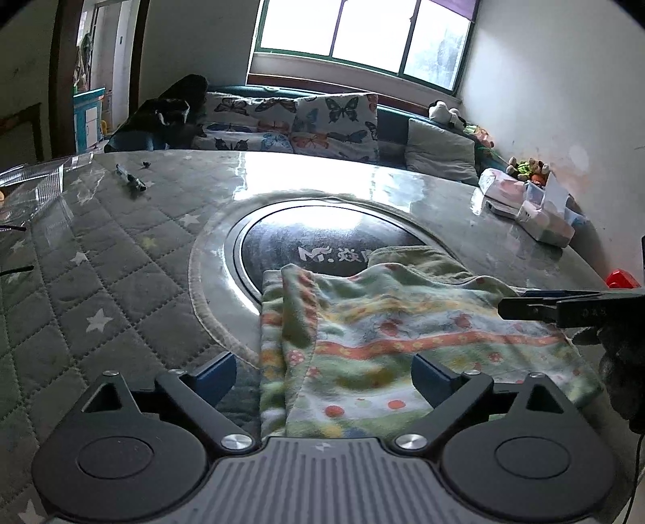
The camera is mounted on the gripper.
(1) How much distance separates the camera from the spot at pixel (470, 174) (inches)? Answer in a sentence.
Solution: The distance between the lens and the spot at pixel (470, 174) is 72.8 inches.
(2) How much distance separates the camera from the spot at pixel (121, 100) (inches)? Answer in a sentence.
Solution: The distance between the lens and the spot at pixel (121, 100) is 103.6 inches.
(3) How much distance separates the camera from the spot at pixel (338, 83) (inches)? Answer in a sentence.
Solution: The distance between the lens and the spot at pixel (338, 83) is 86.9 inches.
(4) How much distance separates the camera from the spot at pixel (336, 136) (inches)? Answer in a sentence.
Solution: The distance between the lens and the spot at pixel (336, 136) is 67.7 inches.
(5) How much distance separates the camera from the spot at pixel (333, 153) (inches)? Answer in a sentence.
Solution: The distance between the lens and the spot at pixel (333, 153) is 67.8 inches.
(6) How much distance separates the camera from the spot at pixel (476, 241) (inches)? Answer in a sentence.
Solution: The distance between the lens and the spot at pixel (476, 241) is 15.8 inches.
